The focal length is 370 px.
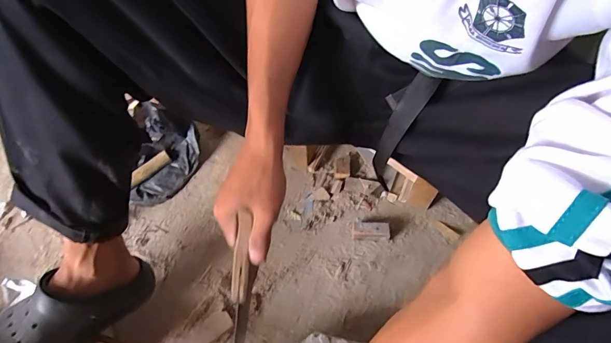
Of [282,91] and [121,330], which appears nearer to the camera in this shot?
[282,91]

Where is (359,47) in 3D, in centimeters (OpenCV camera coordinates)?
(5.7, -13.1, 39.5)

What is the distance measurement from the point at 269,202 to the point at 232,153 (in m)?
0.465

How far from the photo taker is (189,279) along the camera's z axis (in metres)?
0.700

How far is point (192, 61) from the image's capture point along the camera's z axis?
16.29 inches

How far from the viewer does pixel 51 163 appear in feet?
1.457

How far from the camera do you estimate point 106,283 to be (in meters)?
0.563

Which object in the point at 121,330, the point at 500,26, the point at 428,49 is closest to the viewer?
the point at 500,26

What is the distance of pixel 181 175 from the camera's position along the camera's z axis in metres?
0.795

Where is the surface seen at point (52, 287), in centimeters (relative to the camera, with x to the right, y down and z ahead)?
(-36.4, 16.7, 53.7)

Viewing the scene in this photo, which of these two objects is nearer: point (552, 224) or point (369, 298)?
point (552, 224)

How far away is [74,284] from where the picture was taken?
1.762 feet

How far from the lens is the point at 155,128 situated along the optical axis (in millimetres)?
774

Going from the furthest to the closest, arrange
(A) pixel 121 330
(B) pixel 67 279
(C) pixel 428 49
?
(A) pixel 121 330, (B) pixel 67 279, (C) pixel 428 49

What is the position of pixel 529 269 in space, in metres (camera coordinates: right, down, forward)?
(0.126, 0.055, 0.210)

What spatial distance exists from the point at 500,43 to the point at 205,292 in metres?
0.614

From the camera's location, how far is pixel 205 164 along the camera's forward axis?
81.2cm

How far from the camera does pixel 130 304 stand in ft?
1.990

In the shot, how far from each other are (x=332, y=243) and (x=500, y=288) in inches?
19.38

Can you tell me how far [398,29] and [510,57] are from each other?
0.092 meters

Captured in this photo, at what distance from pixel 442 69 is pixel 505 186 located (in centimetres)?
12.7

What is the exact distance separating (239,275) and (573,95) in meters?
0.336

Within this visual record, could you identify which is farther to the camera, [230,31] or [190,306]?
[190,306]
